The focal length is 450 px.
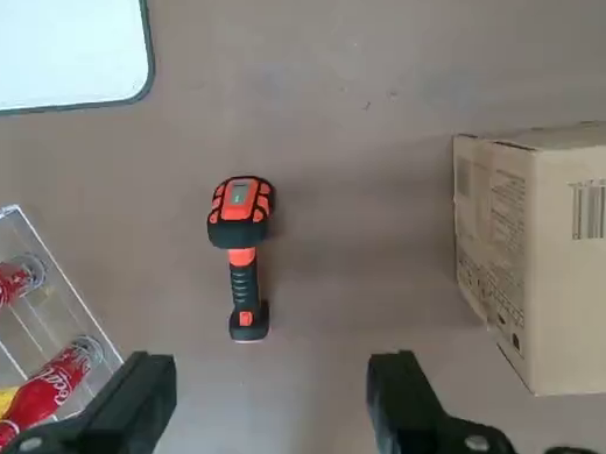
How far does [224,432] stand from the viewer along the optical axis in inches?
26.53

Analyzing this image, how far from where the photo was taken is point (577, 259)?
1.105 ft

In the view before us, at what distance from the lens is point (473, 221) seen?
0.482 metres

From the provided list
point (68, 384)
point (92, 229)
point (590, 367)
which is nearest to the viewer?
point (590, 367)

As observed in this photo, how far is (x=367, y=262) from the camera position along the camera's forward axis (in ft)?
1.943

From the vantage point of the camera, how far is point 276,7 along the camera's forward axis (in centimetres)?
52.0

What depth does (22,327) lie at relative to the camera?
63.8cm

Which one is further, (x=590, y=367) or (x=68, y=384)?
(x=68, y=384)

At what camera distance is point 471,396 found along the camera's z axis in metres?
0.633

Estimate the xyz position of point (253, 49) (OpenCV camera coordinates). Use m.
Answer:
(-0.059, -0.213, 0.533)

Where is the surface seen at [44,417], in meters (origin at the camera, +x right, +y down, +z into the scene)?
(-0.304, 0.224, 0.529)

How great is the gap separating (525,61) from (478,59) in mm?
54

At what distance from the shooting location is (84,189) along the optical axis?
592 mm

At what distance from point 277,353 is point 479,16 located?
0.497 meters

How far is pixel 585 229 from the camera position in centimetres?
33.1

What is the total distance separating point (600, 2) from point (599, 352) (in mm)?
392

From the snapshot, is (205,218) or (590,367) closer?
(590,367)

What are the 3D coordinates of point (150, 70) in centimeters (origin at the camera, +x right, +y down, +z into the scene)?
(-18.6, -19.2, 54.5)

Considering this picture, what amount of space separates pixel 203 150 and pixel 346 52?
21.2cm

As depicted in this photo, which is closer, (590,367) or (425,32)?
(590,367)

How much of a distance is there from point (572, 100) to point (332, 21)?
298 mm

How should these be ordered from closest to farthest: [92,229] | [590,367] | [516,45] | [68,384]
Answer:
1. [590,367]
2. [516,45]
3. [68,384]
4. [92,229]

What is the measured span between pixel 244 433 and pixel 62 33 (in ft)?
1.956
